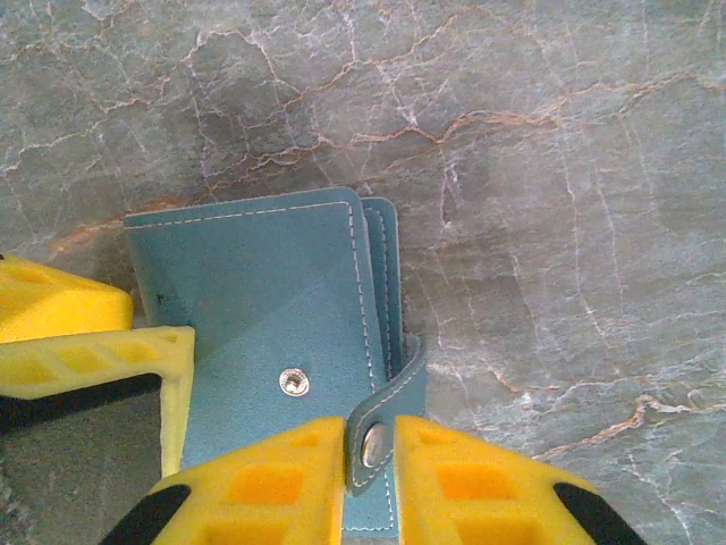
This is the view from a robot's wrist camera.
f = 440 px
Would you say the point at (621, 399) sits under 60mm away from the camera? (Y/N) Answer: N
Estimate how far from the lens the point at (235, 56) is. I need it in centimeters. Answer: Roughly 12.4cm from the viewpoint.
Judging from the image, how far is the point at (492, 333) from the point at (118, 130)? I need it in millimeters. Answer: About 130mm apart.
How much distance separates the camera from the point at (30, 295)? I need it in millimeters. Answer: The depth is 116mm.
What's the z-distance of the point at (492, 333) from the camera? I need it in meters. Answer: Roughly 0.134m.
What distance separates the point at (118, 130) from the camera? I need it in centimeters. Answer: Roughly 13.5cm from the viewpoint.
